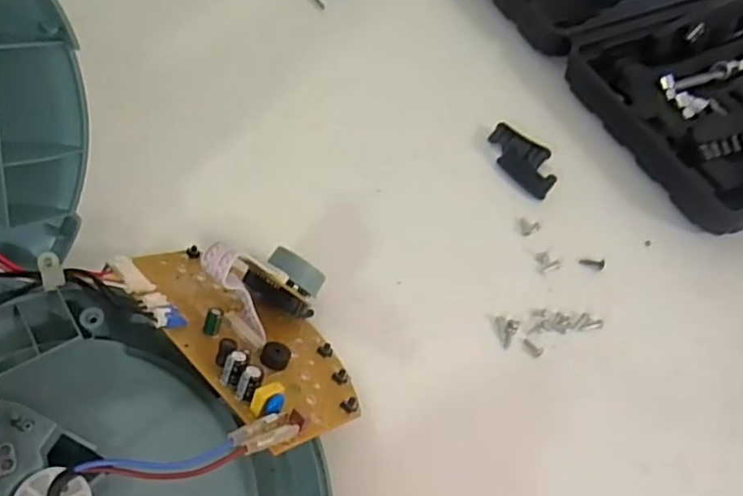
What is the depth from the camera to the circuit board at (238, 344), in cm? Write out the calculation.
Edge pixels: (174, 250), (329, 431)
Physical size across the line of sight: about 11.9 cm
Size in the image = sqrt((329 - 174)^2 + (431 - 250)^2) = 238 px
Focal length: about 620 px
Distance from the camera = focal length * physical size / size in the image = 620 * 11.9 / 238 = 31.0 cm
